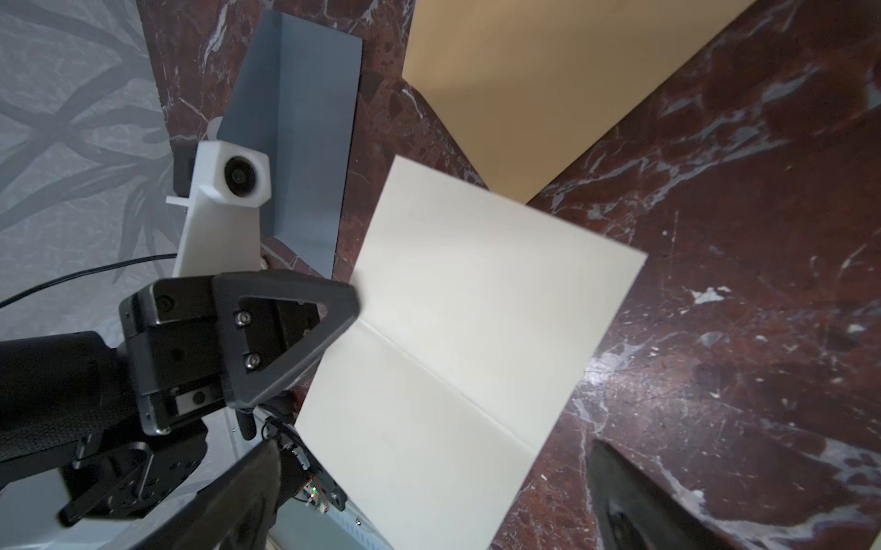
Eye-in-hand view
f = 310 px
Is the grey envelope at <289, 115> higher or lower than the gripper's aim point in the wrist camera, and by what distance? 8.4 cm up.
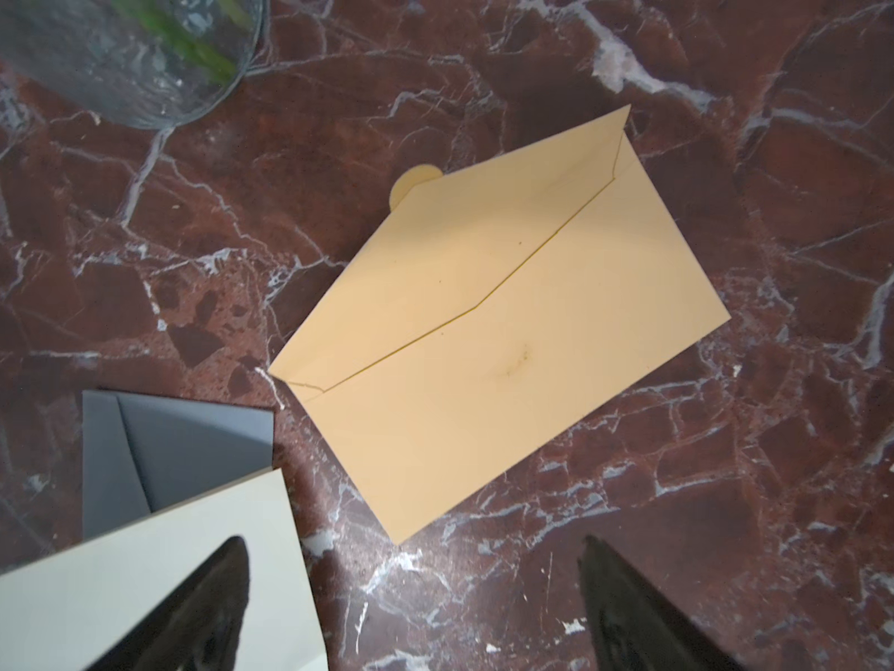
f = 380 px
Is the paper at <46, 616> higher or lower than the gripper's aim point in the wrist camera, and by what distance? 10.0 cm down.
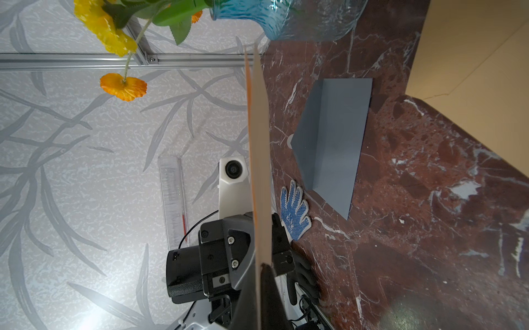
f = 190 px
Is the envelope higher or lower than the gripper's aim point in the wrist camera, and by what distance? 8.2 cm up.
